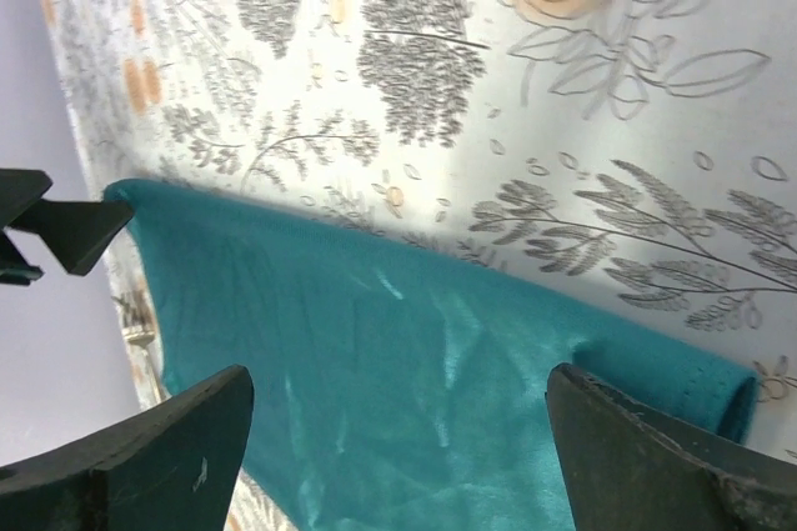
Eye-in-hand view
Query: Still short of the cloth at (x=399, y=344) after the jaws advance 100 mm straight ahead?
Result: No.
